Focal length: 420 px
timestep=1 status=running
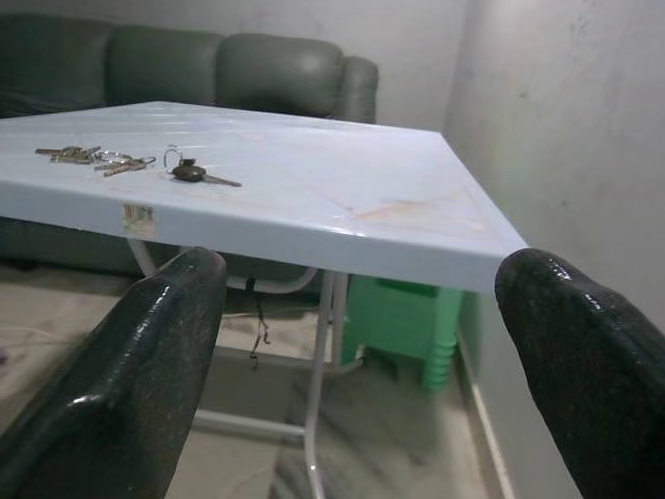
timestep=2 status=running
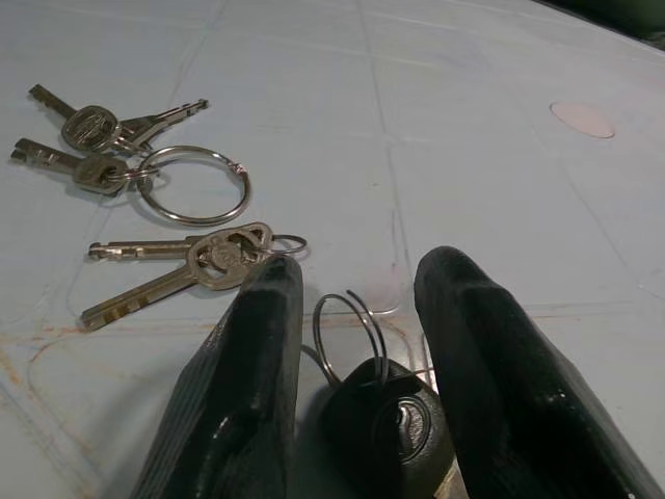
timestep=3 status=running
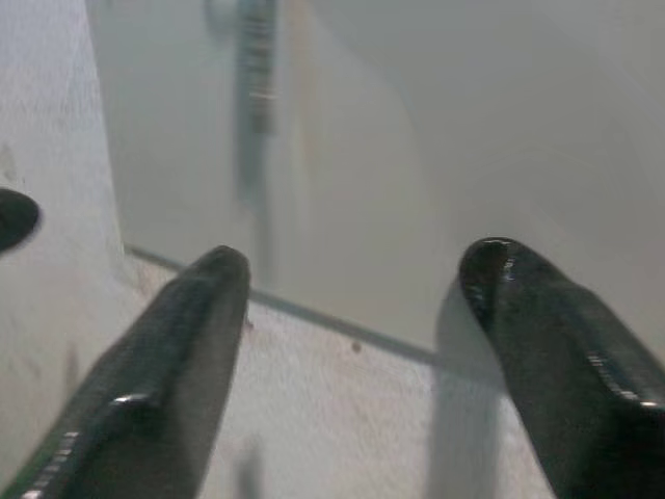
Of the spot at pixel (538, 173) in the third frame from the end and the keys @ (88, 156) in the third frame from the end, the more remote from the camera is the spot at pixel (538, 173) in the third frame from the end.
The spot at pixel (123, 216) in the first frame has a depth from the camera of 40.4 centimetres.
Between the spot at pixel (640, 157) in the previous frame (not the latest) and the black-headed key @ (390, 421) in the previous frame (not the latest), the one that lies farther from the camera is the spot at pixel (640, 157) in the previous frame (not the latest).
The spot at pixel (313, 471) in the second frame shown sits 10.4 centimetres from the camera.
